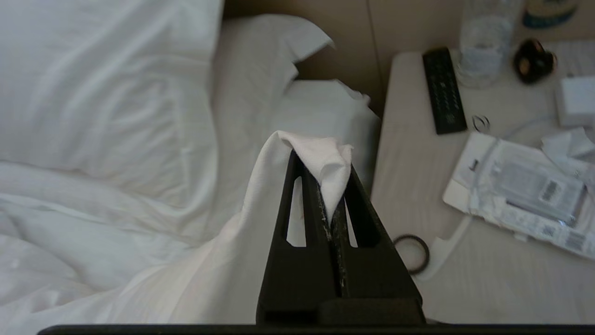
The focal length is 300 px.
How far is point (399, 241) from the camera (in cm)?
45.7
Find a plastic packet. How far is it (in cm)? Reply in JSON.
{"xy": [525, 186], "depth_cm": 42.3}
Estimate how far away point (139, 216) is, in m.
0.457
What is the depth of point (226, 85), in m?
0.462
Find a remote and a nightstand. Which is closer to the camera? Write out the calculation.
Remote: pixel (444, 90), depth ~ 54.1 cm
Nightstand: pixel (418, 186), depth ~ 49.0 cm
Depths: 49.0 < 54.1
Closer to the camera: nightstand
